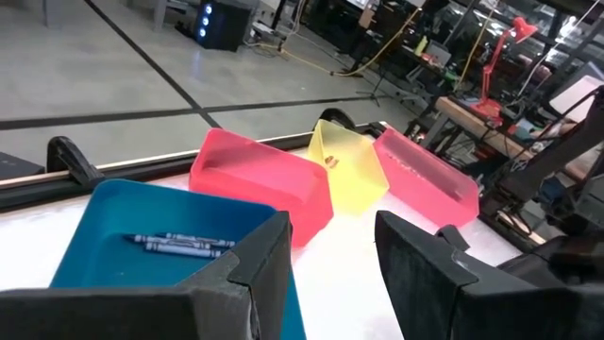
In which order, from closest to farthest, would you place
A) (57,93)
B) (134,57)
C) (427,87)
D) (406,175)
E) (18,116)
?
(406,175), (18,116), (57,93), (134,57), (427,87)

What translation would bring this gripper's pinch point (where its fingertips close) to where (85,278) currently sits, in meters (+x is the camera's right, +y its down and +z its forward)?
(-0.204, 0.074, 0.158)

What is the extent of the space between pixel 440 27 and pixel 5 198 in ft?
13.330

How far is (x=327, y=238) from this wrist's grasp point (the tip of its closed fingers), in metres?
0.363

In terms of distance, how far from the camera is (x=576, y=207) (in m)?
0.382

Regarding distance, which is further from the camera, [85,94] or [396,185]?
[85,94]

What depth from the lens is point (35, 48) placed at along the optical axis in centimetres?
167.4

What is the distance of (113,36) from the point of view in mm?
2189

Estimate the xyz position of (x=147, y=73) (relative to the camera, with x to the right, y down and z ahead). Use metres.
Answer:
(-1.039, -0.657, 2.007)

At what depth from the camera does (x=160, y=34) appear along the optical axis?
2.518 m

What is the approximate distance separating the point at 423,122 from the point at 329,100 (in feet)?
3.120

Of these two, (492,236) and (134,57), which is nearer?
(492,236)

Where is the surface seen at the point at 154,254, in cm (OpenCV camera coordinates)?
(-15.5, 8.4, 31.3)

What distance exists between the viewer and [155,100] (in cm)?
178.9

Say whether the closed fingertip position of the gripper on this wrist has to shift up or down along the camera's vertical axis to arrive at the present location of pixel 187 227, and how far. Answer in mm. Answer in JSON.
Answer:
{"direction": "down", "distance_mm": 41}

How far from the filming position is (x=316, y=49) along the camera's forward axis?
391.9 cm

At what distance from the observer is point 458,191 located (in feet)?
2.469

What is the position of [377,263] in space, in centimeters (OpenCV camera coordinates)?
(11.1, 13.9, 46.9)

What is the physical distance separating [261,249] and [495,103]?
2299 millimetres

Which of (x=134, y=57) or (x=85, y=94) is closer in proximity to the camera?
(x=85, y=94)

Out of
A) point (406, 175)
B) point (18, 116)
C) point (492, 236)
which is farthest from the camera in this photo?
point (18, 116)

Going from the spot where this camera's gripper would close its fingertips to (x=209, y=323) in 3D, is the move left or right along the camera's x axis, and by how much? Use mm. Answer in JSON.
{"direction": "left", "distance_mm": 23}

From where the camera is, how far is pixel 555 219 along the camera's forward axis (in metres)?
0.388

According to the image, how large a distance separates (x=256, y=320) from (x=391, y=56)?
386.6cm

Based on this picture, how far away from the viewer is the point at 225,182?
448 millimetres

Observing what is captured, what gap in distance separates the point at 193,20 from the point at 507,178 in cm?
266.9

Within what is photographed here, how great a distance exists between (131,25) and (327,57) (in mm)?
2212
